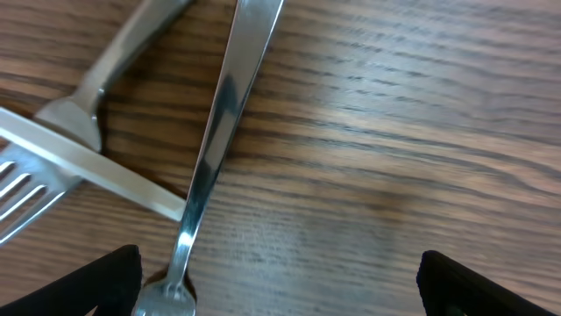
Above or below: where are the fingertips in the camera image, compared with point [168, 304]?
above
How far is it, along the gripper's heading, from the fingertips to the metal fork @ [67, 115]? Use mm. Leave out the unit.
27
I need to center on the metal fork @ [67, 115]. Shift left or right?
left
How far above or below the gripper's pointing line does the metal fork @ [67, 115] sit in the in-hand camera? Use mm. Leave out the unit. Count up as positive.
+42
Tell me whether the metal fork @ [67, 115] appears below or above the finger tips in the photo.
above
